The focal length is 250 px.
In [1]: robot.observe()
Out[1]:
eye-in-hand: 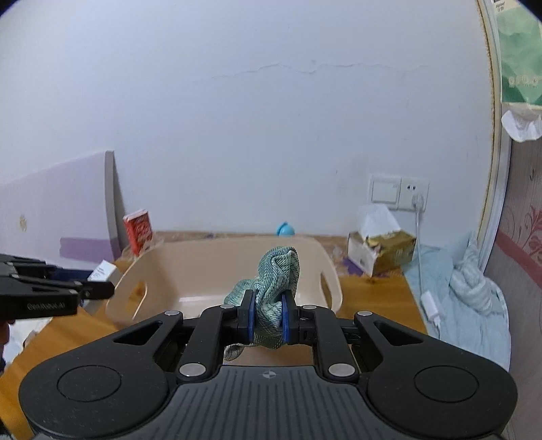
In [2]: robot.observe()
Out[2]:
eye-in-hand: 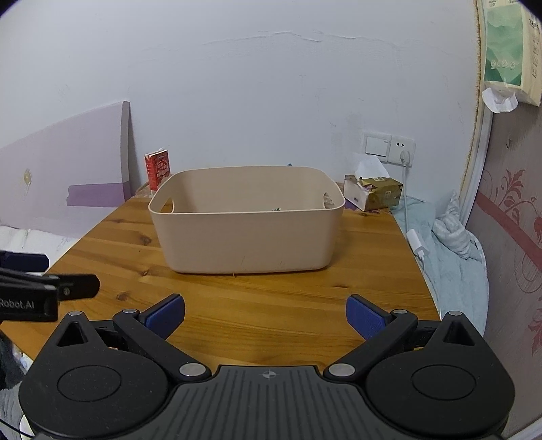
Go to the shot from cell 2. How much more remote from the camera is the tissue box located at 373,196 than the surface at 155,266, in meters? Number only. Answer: 0.164
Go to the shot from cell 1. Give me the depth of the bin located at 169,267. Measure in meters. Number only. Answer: 0.441
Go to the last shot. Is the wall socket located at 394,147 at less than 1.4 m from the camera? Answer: Yes
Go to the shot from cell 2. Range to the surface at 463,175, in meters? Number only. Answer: 0.668
